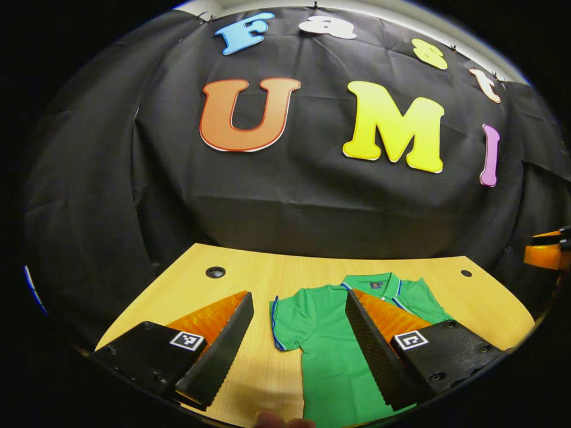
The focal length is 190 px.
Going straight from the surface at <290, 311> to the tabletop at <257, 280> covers thirteen centimetres.
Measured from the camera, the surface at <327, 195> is fifty-three centimetres away.
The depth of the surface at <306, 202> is fifty-four centimetres.
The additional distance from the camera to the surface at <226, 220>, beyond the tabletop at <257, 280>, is thirteen centimetres.
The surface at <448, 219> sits fifty centimetres from the camera.
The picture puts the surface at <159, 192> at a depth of fifty-four centimetres.
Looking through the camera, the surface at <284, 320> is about thirty-two centimetres away.
